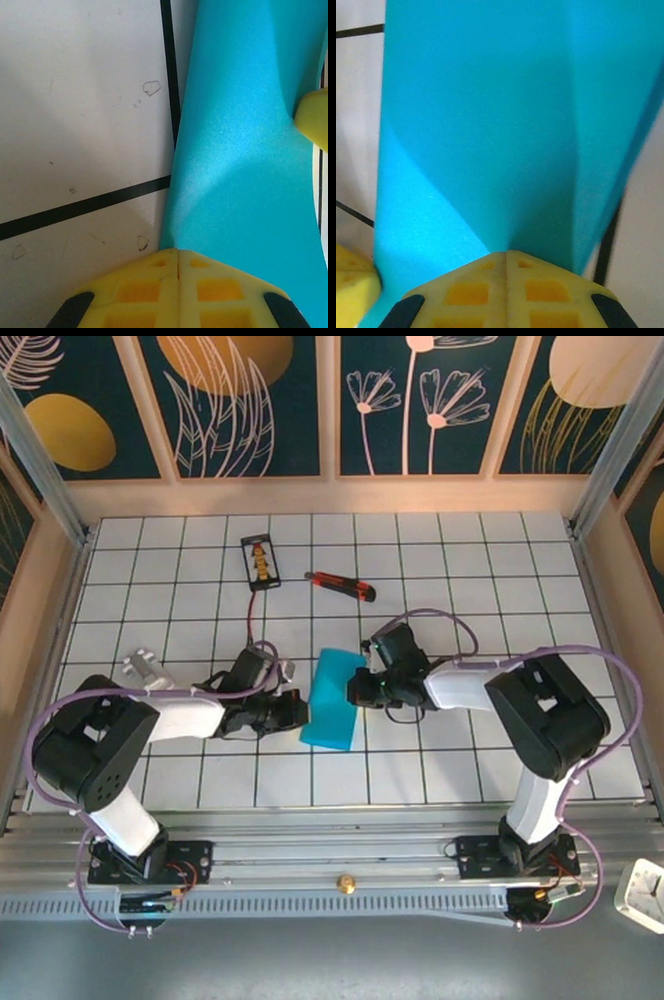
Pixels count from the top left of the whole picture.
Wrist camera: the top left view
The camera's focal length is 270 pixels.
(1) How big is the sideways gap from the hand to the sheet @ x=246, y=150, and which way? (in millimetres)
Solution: right: 29
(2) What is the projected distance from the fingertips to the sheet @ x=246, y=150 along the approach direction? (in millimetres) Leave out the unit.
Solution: 31
